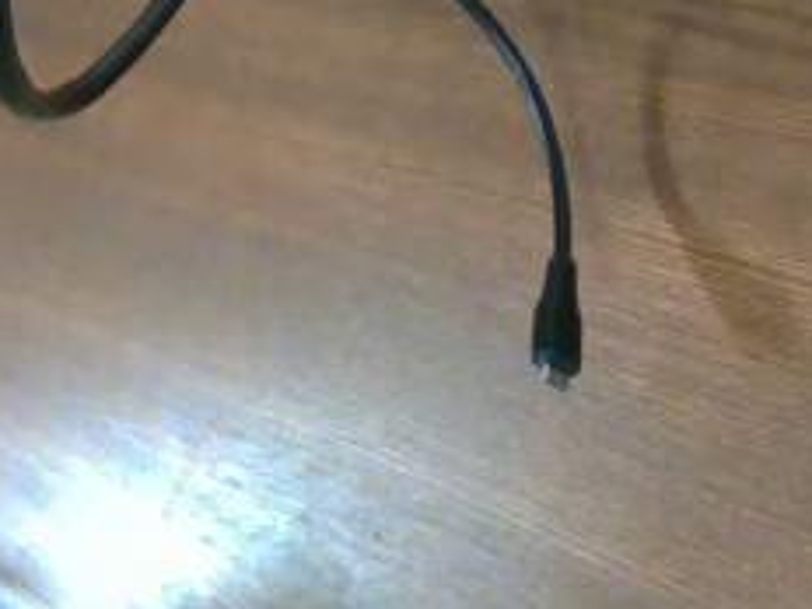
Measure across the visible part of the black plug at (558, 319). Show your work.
Real size ≈ 4.3 cm
Edge pixels: (558, 260), (558, 386)
Size in pixels = 386 − 260 = 126 px
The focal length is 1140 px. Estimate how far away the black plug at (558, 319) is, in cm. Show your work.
Depth = focal length × real size ÷ size in pixels = 1140 × 4.3 ÷ 126 = 38.9 cm
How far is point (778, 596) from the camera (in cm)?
32.8
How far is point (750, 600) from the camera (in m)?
0.332
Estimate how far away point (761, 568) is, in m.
0.333
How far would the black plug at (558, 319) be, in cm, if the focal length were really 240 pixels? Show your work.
Depth = focal length × real size ÷ size in pixels = 240 × 4.3 ÷ 126 = 8.2 cm
